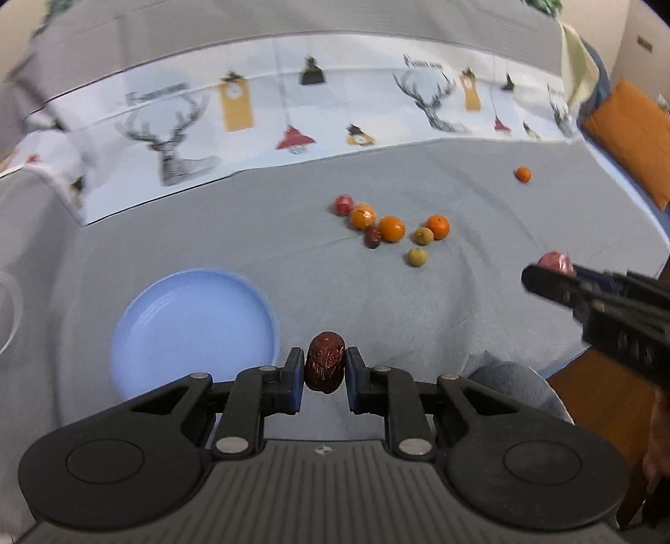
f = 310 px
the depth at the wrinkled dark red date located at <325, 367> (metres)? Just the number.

0.134

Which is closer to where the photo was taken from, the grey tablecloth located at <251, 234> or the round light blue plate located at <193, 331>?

round light blue plate

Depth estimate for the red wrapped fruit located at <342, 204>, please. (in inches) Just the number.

18.0

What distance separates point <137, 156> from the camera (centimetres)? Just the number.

50.1

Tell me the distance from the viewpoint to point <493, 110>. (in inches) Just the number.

28.1

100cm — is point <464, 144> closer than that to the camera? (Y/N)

Y.

